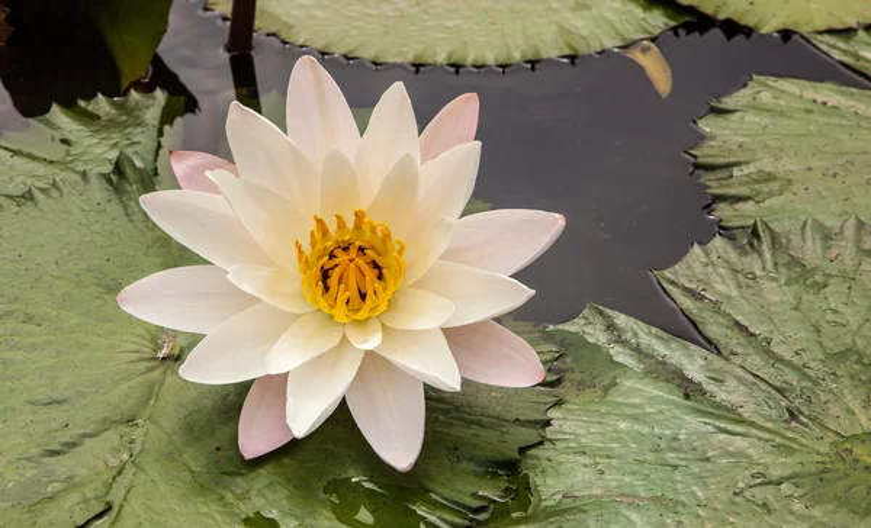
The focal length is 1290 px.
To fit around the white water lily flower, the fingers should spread 0.129 metres.
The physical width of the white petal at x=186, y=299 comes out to 0.021 metres.
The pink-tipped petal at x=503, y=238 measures 0.022 metres across.
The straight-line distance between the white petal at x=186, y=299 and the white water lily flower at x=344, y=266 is 0.054 metres.
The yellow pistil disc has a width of 0.036 metres.
